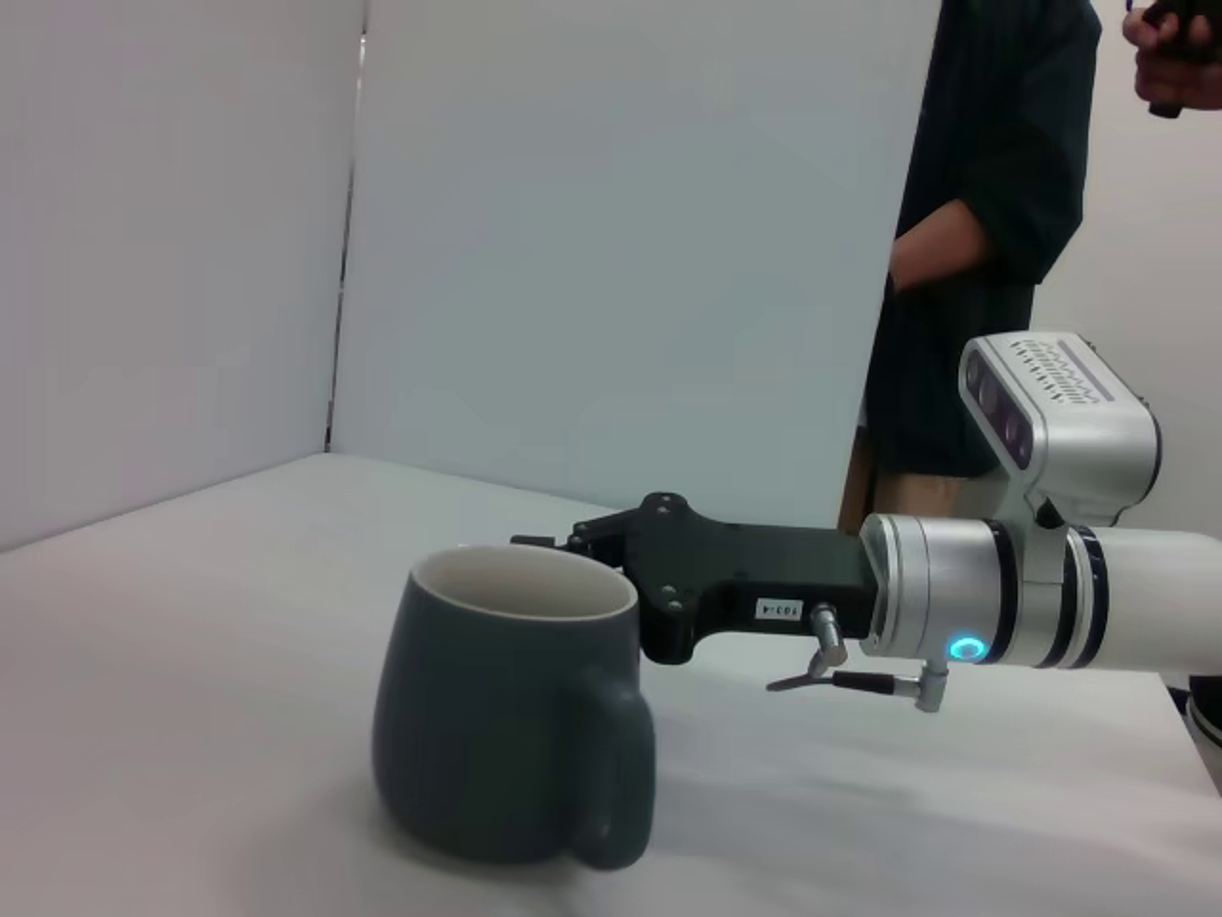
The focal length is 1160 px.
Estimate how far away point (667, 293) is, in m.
0.81
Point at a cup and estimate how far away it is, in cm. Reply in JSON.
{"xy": [510, 717], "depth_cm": 37.2}
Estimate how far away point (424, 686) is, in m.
0.38
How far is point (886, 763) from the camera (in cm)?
50.1
